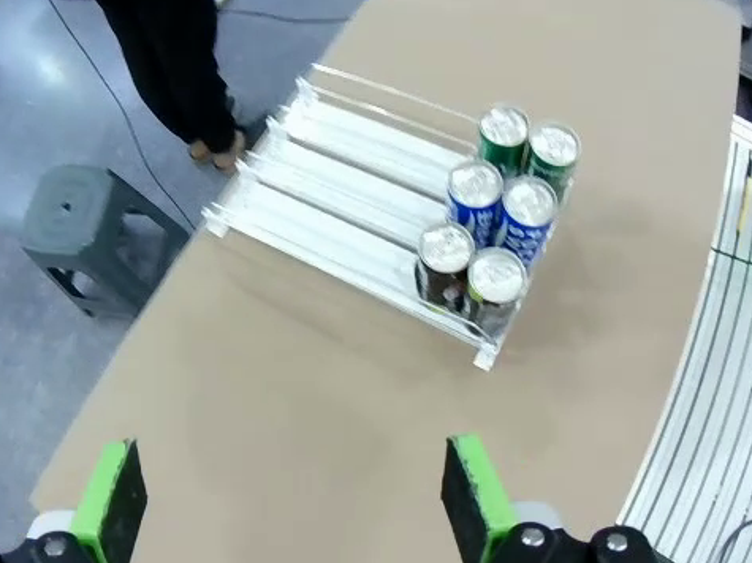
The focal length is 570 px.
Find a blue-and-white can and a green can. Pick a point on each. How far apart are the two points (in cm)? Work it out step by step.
Blue-and-white can: pixel (474, 184), depth ≈ 51.2 cm
Green can: pixel (505, 124), depth ≈ 53.0 cm
Offset across the image ≈ 7.8 cm
Depth offset = 53.0 - 51.2 = 1.8 cm
Distance = √(offset across the image² + depth offset²) = √(7.8² + 1.8²) = 8.0 cm
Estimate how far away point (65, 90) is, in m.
2.236
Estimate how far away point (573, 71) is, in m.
0.701
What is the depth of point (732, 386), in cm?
61.5
